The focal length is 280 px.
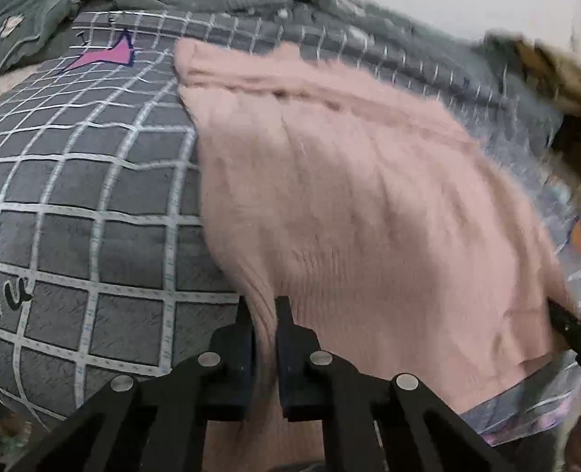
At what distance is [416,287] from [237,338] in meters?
0.104

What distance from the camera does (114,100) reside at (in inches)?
7.36

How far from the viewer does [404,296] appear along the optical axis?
0.141 m

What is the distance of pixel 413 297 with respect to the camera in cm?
14.2

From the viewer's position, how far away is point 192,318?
12.2 centimetres

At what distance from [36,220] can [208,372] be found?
13.7 cm

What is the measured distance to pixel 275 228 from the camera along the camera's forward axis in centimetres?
13.2

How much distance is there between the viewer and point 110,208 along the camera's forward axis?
128 mm

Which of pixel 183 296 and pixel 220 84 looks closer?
pixel 183 296

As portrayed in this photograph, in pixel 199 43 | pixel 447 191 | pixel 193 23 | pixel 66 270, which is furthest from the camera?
pixel 193 23

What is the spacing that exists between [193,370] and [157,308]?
6.2 centimetres

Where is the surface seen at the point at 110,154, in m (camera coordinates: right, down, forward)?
(-0.111, -0.051, 0.143)

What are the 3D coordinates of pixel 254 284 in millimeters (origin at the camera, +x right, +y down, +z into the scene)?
(-15, 20, 112)

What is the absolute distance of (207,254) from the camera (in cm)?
13.3

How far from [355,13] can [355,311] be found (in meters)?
0.618

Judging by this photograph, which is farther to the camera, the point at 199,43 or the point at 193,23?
the point at 193,23

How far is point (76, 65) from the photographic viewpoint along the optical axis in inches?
9.77

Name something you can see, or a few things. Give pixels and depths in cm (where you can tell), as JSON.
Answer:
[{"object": "grey checked bed cover", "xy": [74, 199], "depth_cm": 12.3}, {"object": "grey blanket", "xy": [38, 12]}, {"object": "pink ribbed knit garment", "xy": [348, 189], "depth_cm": 15.5}]
